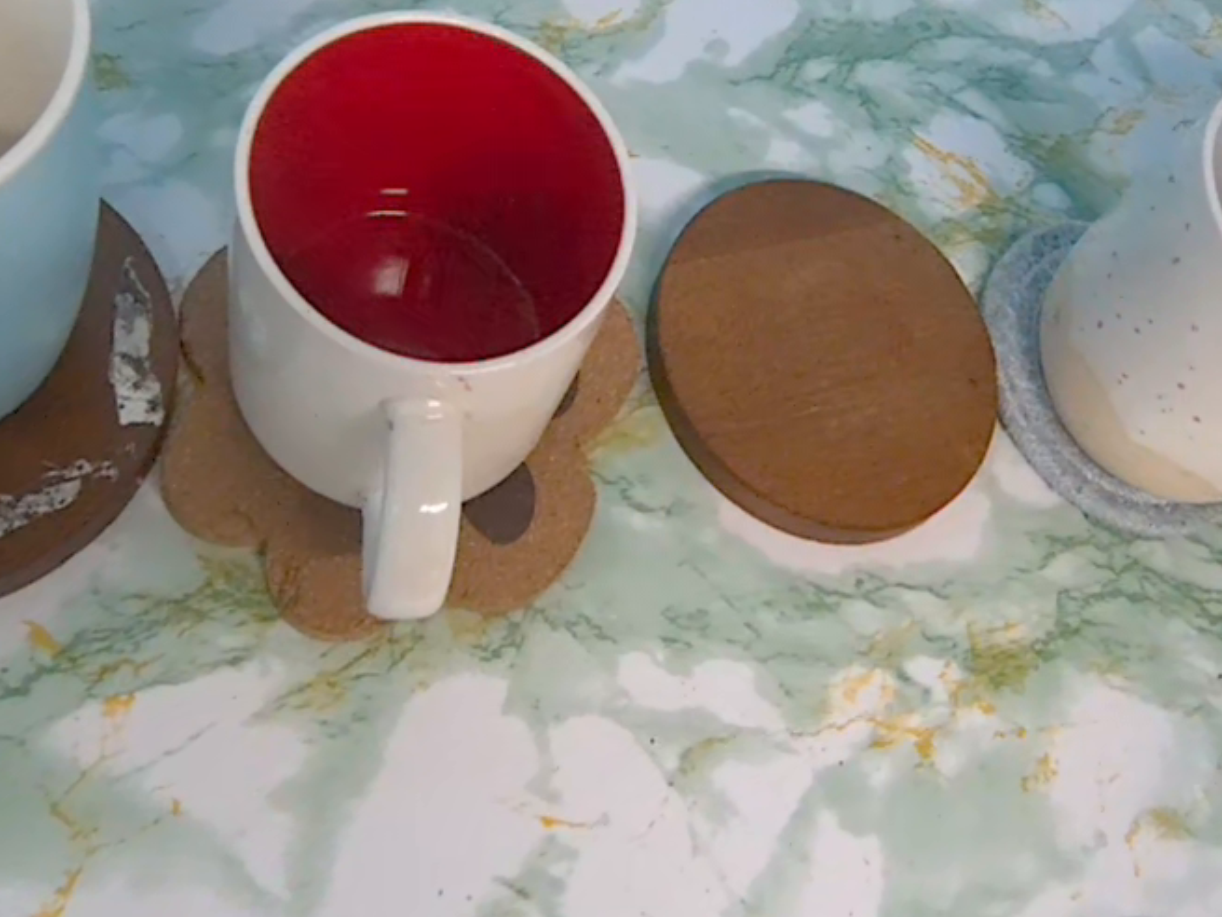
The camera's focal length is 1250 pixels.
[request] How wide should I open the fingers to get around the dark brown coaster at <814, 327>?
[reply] Something like 11 cm.
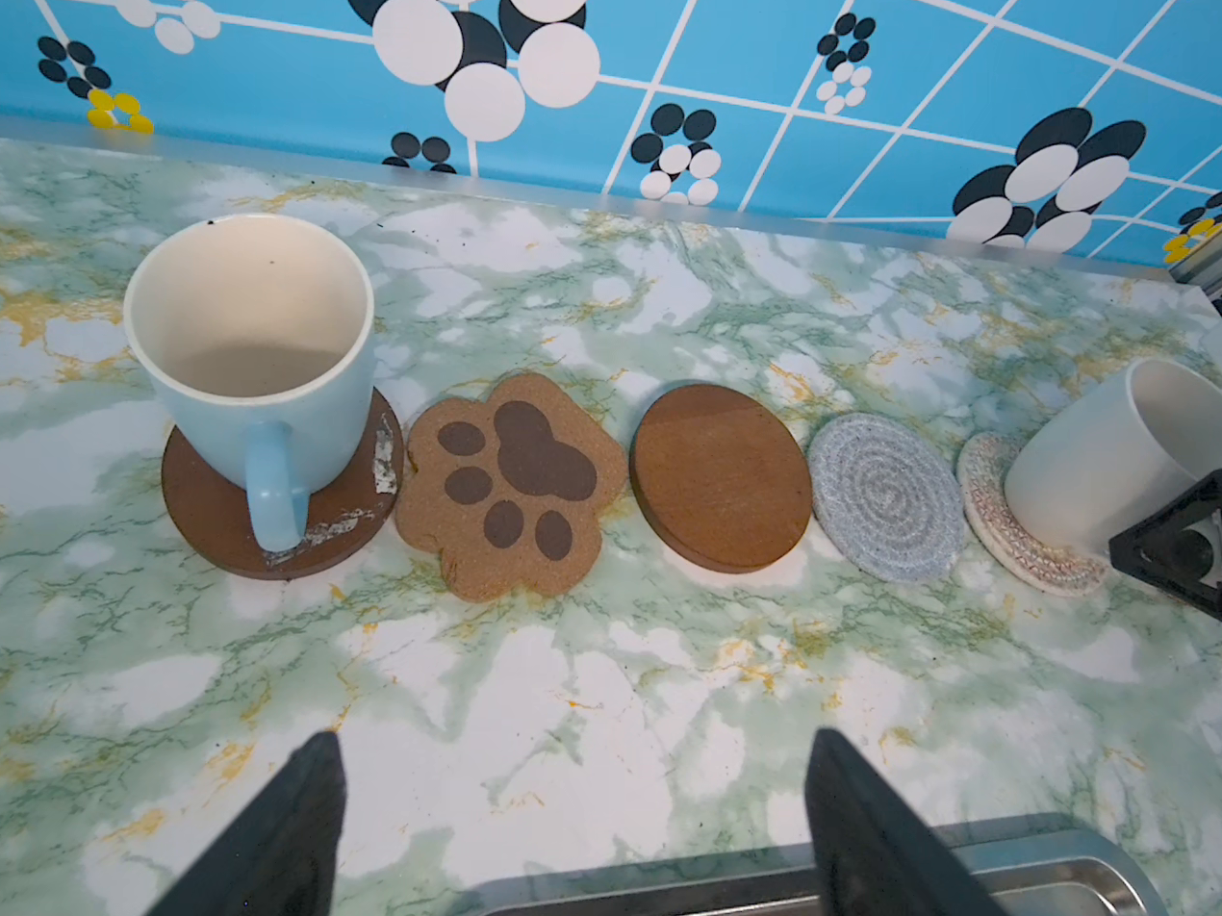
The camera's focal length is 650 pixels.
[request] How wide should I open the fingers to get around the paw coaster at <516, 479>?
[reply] Something like 12 cm.
